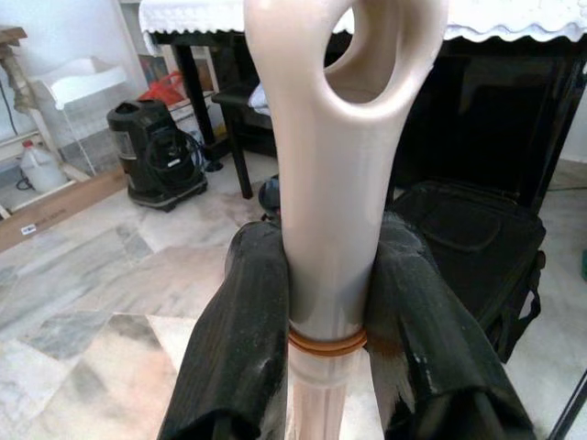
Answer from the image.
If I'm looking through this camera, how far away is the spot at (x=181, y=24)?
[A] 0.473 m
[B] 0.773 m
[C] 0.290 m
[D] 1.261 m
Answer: D
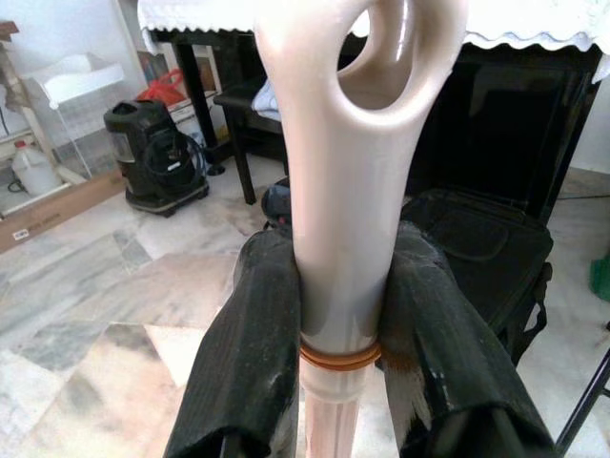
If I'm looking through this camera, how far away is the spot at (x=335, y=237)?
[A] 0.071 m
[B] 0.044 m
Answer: A
